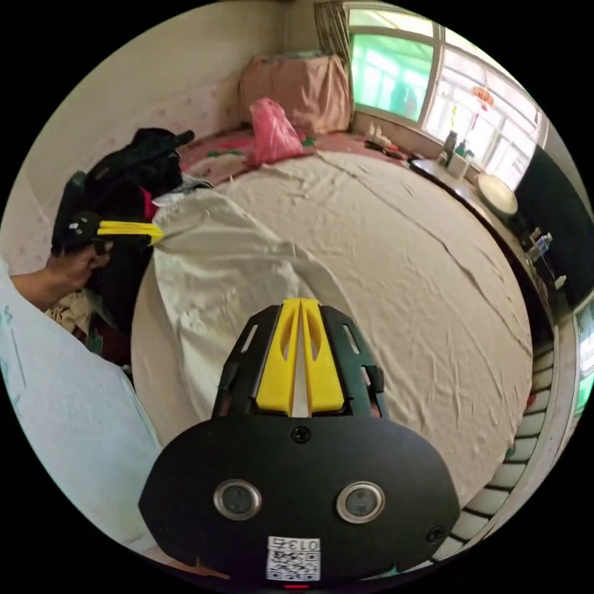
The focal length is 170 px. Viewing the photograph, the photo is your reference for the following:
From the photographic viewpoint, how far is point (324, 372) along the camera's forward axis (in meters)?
0.070

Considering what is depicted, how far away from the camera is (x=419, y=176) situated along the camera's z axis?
0.583m

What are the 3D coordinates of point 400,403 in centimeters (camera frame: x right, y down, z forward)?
(16.9, 16.9, 23.2)

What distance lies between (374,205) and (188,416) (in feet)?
2.190

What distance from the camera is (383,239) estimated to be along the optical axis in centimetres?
37.8

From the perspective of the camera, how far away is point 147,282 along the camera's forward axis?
319 millimetres

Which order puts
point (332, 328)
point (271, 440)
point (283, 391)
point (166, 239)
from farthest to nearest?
1. point (166, 239)
2. point (332, 328)
3. point (283, 391)
4. point (271, 440)

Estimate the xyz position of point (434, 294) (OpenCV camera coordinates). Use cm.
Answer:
(30.4, -1.8, 31.9)

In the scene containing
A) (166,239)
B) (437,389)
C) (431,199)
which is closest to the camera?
(437,389)

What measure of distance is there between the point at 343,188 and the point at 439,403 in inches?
24.02

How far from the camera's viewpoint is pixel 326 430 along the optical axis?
45 millimetres

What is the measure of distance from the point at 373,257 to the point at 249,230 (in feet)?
0.890

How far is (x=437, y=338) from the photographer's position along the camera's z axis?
27.7cm

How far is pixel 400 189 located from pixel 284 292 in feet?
2.008

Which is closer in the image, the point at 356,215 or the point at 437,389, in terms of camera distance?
the point at 437,389

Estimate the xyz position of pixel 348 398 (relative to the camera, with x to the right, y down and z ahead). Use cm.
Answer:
(1.9, 3.8, 6.0)

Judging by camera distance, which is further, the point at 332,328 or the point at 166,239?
the point at 166,239

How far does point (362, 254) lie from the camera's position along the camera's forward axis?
355 millimetres

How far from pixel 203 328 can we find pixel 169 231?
0.278 meters

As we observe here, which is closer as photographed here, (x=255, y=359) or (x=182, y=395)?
(x=255, y=359)

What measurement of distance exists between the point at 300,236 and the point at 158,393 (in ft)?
1.399

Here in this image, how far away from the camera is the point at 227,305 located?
0.278 m

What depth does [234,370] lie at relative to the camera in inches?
2.70
